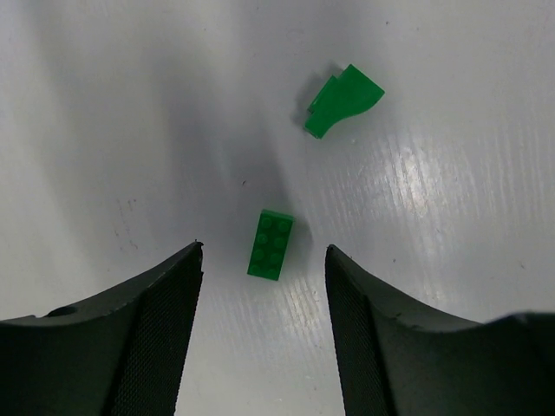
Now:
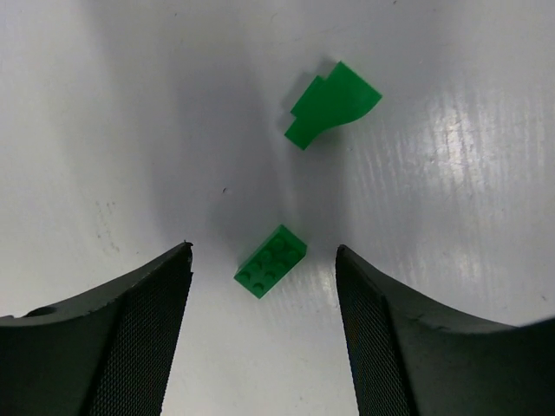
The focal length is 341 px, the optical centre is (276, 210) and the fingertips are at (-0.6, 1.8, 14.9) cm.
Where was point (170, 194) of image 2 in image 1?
[191, 189]
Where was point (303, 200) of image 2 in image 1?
[314, 190]
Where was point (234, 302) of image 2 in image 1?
[246, 294]
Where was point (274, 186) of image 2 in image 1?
[289, 177]
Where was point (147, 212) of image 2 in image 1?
[168, 208]
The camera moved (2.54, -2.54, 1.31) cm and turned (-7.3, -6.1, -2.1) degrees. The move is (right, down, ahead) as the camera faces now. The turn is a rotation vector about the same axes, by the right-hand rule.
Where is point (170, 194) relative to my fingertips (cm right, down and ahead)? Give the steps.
Same point in image 1: (191, 189)
Lens distortion: small
Corrected for the turn = (191, 189) rotated by (7.3, 6.1, 2.1) degrees = (229, 143)
Shift in x = 229 - 170 = 59 px
Pixels from centre = 229 - 276 = -47 px
Depth = (focal length * move right - pixels from centre * move ahead) / shift = (341 * 2.54 - (-47) * 1.31) / 59 = (866.14 - (-61.57)) / 59 = 927.71 / 59 = 15.7 cm
Right of the camera = (x - centre x) * depth / focal length = (170 - 276) * 15.7 / 341 = -4.9 cm
Down from the camera = (y - centre y) * depth / focal length = (194 - 210) * 15.7 / 341 = -0.7 cm
Offset = (right, down, depth) - fingertips = (-4.9, -0.7, 15.7) - (-0.6, 1.8, 14.9) = (-4.3, -2.5, 0.8) cm
Between the fingers? no
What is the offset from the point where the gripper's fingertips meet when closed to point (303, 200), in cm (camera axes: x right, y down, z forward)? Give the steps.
Same point in image 1: (314, 190)
Lens distortion: small
Corrected for the turn = (314, 190) rotated by (7.3, 6.1, 2.1) degrees = (354, 147)
Shift in y = 147 - 200 = -53 px
Pixels from centre = 147 - 210 = -63 px
Depth = (focal length * move down - pixels from centre * move ahead) / shift = (341 * (-2.54) - (-63) * 1.31) / (-53) = (-866.14 - (-82.53)) / (-53) = -783.61 / (-53) = 14.8 cm
Right of the camera = (x - centre x) * depth / focal length = (303 - 276) * 14.8 / 341 = 1.2 cm
Down from the camera = (y - centre y) * depth / focal length = (200 - 210) * 14.8 / 341 = -0.4 cm
Offset = (right, down, depth) - fingertips = (1.2, -0.4, 14.8) - (-0.6, 1.8, 14.9) = (1.8, -2.2, -0.1) cm
Between the fingers? no
